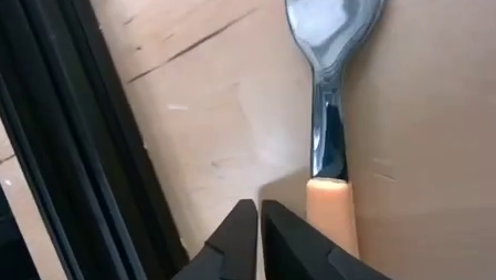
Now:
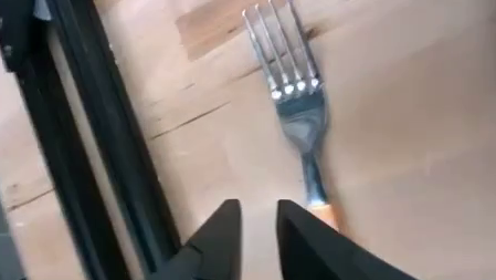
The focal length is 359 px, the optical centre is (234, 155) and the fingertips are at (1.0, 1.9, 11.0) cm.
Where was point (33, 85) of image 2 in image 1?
out of view
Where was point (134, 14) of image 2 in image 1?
out of view
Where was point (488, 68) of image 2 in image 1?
out of view
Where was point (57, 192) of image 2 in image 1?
[20, 155]
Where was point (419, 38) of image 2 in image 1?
out of view
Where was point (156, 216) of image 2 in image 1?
[133, 207]
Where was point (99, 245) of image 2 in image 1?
[70, 231]
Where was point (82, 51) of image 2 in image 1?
out of view
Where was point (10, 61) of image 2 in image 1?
out of view
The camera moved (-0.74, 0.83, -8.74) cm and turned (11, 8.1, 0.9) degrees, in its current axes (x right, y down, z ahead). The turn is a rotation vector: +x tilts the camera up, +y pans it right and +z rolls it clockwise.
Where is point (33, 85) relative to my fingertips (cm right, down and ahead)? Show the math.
In image 1: out of view, so can't triangulate
Depth ≈ 24.4 cm
Right of the camera = (x − centre x) × depth ÷ focal length = (33 − 234) × 24.4 ÷ 359 = -13.7 cm
Down from the camera = (y − centre y) × depth ÷ focal length = (85 − 155) × 24.4 ÷ 359 = -4.8 cm
From the fingertips = (right, down, depth) − fingertips = (-13.7, -4.8, 24.4) − (1.0, 1.9, 11.0) = (-14.7, -6.7, 13.4) cm
Between the fingers? no
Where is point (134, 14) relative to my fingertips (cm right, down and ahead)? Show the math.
In image 1: out of view, so can't triangulate
Depth ≈ 21.0 cm
Right of the camera = (x − centre x) × depth ÷ focal length = (134 − 234) × 21.0 ÷ 359 = -5.8 cm
Down from the camera = (y − centre y) × depth ÷ focal length = (14 − 155) × 21.0 ÷ 359 = -8.2 cm
From the fingertips = (right, down, depth) − fingertips = (-5.8, -8.2, 21.0) − (1.0, 1.9, 11.0) = (-6.8, -10.1, 10.0) cm
Between the fingers? no
